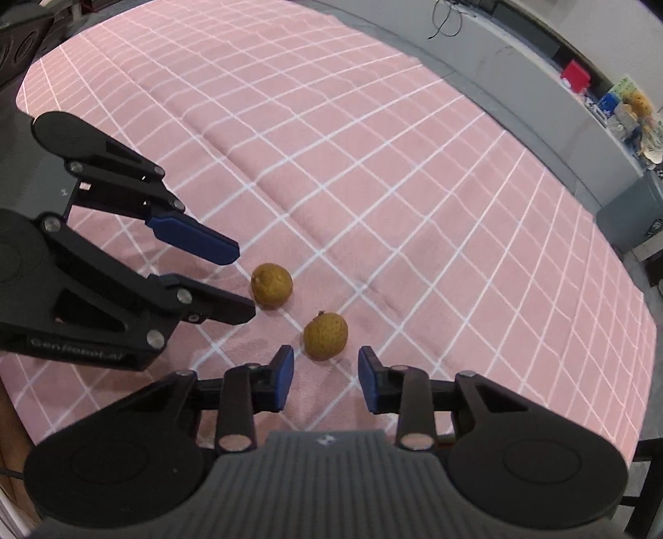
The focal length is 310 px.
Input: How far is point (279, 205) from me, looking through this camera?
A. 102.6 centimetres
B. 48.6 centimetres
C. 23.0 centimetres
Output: C.
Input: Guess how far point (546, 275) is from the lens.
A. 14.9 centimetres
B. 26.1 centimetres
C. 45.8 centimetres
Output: B.
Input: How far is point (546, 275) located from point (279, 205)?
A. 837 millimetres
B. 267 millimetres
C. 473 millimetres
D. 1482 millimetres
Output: B.
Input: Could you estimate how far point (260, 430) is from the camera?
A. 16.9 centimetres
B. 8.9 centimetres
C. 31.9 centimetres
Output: A.
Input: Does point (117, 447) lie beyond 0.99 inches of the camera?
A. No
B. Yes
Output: B.
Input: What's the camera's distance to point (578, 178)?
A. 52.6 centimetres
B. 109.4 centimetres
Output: B.
